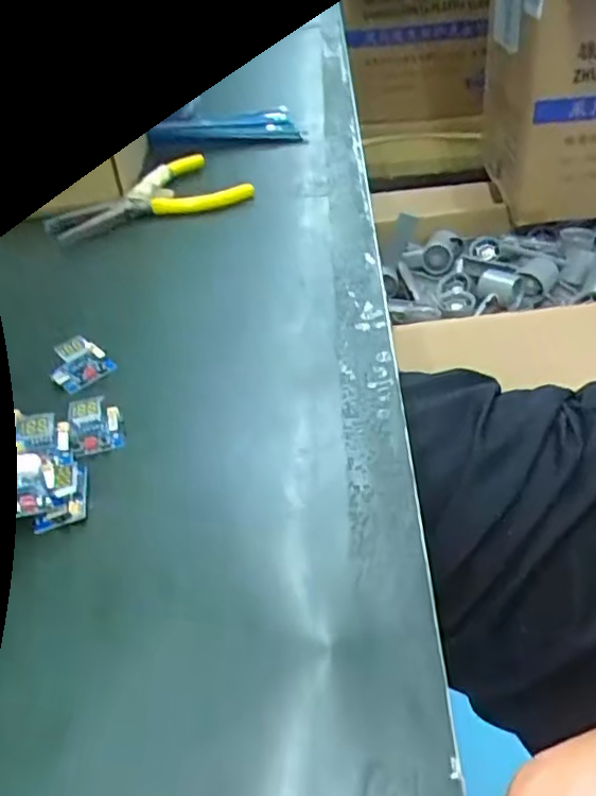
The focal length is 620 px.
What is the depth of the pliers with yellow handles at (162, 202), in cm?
48.7
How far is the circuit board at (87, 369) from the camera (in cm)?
33.0
